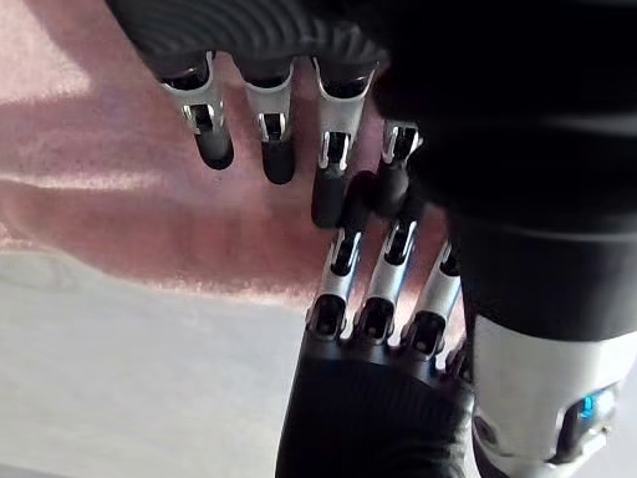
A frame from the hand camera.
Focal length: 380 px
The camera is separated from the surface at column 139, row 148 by 19.5 centimetres.
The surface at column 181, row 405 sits 41.7 centimetres from the camera.
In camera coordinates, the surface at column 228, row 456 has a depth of 51.6 centimetres.
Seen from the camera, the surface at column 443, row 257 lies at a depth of 15.2 centimetres.
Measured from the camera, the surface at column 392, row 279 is 15.7 centimetres away.
